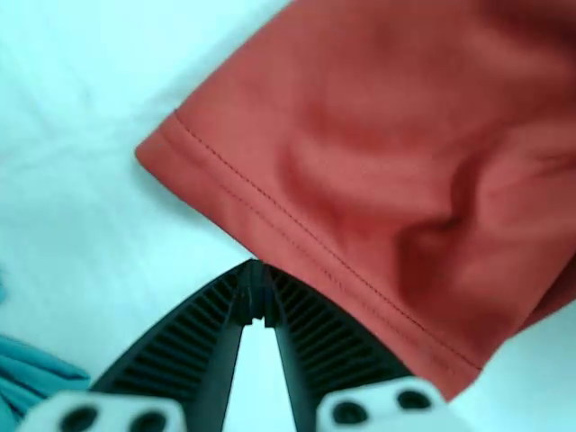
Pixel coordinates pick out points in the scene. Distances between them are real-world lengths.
Can you measure point (123, 302) to point (409, 256)? A rough figure will do.
Answer:
Approximately 12 cm.
Tell me the distance from the viewpoint to point (73, 364). A rough figure will do.
Answer:
About 18 cm.
Does point (409, 256) sit beyond the 30 cm mark from the camera?
Answer:
no
